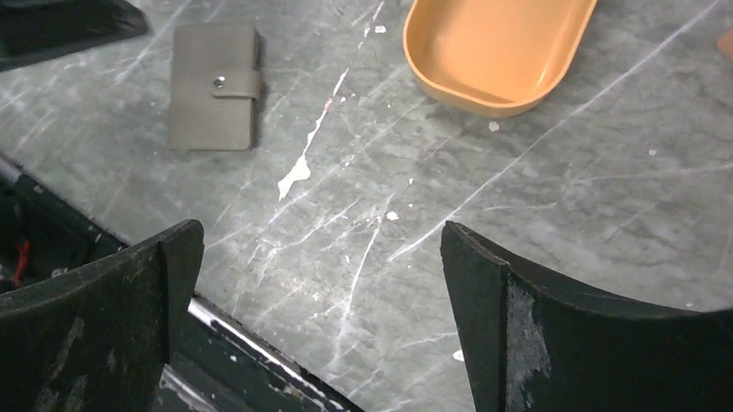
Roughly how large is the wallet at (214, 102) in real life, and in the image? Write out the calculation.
Real size ≈ 10.8 cm
Edge pixels: (214, 24), (214, 149)
Size in pixels = 149 - 24 = 125 px
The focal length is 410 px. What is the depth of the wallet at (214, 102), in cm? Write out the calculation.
Distance from the camera = focal length * real size / size in pixels = 410 * 10.8 / 125 = 35.4 cm
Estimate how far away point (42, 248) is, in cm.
37.4
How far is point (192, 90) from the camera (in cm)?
35.1
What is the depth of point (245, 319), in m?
0.328
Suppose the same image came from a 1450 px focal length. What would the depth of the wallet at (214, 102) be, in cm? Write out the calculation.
Distance from the camera = focal length * real size / size in pixels = 1450 * 10.8 / 125 = 125.3 cm
